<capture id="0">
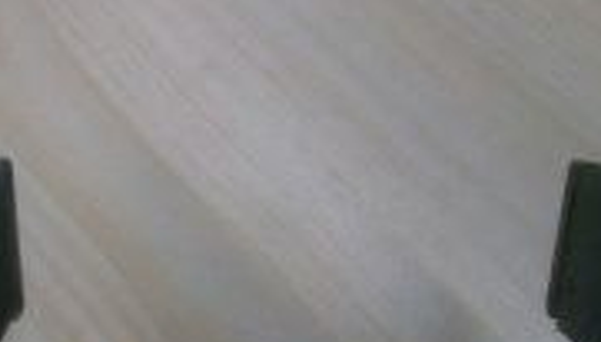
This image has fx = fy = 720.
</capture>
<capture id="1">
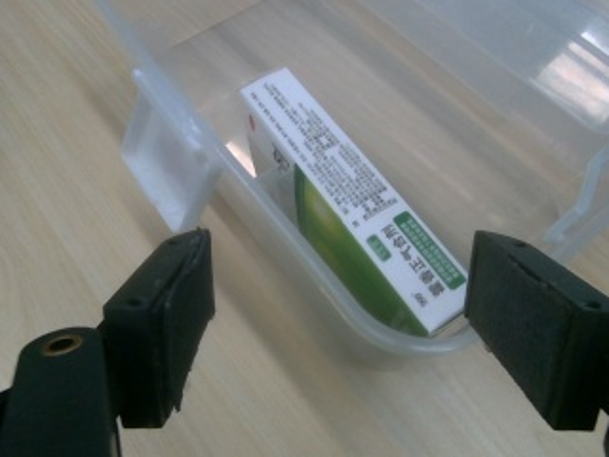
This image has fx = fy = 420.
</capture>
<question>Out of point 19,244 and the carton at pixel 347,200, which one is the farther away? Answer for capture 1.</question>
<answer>Point 19,244.</answer>
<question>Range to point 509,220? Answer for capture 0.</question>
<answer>About 13.6 cm.</answer>
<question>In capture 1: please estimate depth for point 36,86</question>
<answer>About 33.4 cm.</answer>
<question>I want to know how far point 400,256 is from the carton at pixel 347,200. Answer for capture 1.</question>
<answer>About 3.1 cm.</answer>
